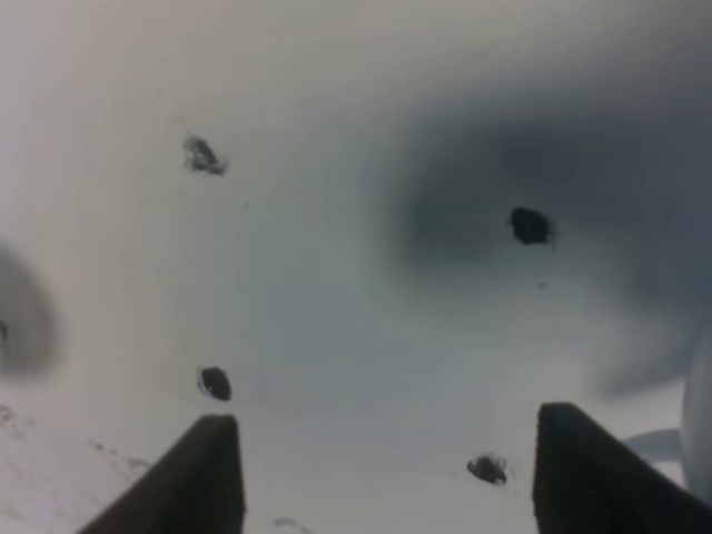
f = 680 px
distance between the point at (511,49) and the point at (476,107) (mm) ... 14
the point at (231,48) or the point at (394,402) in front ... point at (231,48)
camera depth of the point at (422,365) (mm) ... 179
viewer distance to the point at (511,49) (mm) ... 141
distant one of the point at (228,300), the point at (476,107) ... point at (228,300)
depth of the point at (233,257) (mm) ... 184
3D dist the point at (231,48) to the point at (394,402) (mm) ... 100
